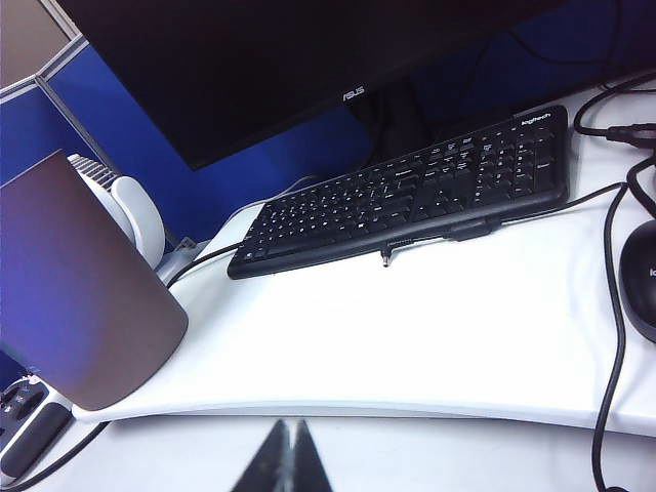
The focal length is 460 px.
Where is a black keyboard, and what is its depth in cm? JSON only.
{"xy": [454, 189], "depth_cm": 47.8}
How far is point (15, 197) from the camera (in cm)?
43.6
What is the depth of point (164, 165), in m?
0.932
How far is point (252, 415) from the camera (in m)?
0.470
